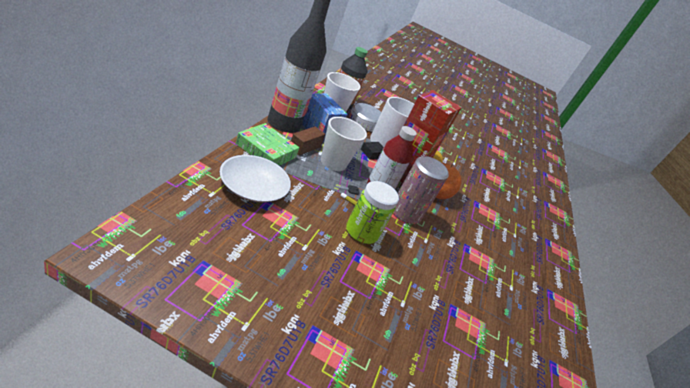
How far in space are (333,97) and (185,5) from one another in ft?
1.464

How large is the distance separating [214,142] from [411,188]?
103.9 centimetres

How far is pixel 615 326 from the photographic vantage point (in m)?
2.073

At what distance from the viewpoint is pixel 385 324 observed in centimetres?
64.4

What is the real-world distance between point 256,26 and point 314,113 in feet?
2.268

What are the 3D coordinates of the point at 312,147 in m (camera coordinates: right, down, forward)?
(-0.069, -0.098, 0.922)

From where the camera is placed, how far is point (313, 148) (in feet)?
3.057

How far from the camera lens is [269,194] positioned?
0.769m

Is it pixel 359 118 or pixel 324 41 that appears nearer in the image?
pixel 324 41

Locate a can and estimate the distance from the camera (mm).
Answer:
(365, 115), 1071 mm

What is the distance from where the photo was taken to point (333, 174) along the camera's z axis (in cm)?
89.3

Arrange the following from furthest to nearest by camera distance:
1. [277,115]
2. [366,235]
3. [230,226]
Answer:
[277,115], [366,235], [230,226]

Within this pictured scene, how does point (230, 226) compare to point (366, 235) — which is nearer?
point (230, 226)

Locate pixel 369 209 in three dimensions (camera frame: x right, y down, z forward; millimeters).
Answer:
(40, 25, 716)

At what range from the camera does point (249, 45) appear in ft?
4.927

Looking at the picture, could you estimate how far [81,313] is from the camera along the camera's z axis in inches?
48.71

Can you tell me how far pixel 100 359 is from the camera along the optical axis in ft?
3.815

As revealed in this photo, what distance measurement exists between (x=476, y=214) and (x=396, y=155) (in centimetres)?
26.4

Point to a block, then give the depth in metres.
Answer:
(308,140), 0.889 metres

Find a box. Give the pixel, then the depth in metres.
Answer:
(267,144), 0.842 metres
